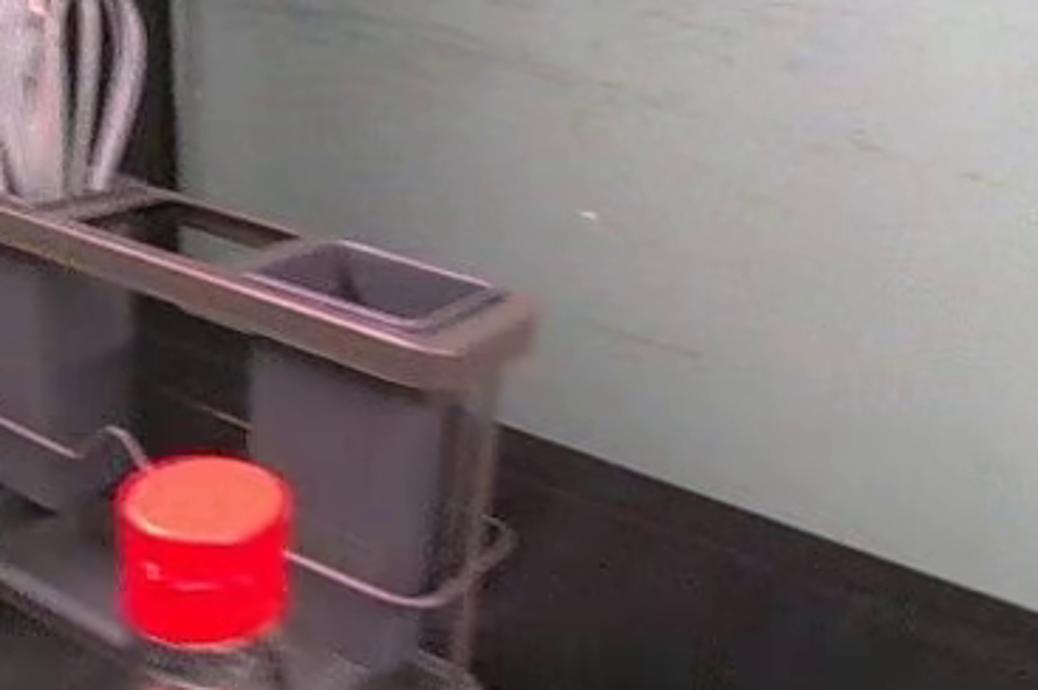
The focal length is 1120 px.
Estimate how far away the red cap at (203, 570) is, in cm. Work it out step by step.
Actual size ≈ 3.4 cm
Edge pixels: (203, 456), (203, 643)
Size in pixels = 643 - 456 = 187 px
Distance = focal length · actual size / size in pixels = 1120 · 3.4 / 187 = 20.4 cm
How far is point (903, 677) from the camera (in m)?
0.448
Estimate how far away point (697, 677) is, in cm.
43.9
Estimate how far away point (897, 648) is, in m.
0.466
